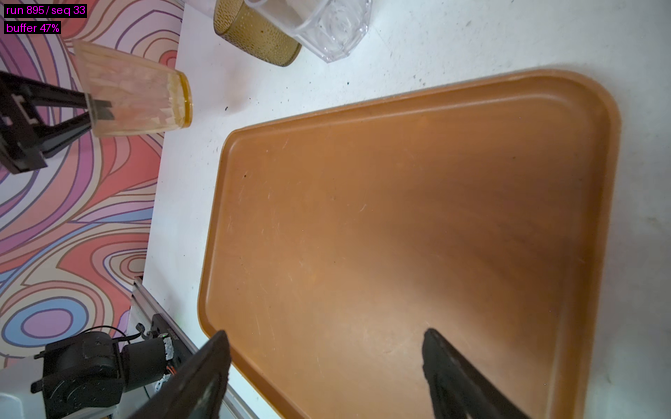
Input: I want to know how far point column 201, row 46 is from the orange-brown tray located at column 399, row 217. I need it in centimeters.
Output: 55.5 cm.
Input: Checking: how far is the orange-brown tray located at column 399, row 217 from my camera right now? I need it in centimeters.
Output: 17.6 cm.
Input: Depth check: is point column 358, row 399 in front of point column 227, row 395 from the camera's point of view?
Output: Yes.
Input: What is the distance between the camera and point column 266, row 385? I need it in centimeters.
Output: 24.5 cm.
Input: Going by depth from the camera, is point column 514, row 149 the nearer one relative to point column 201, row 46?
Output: Yes.
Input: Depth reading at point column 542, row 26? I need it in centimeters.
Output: 13.7 cm.
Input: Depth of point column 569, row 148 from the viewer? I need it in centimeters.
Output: 12.2 cm.
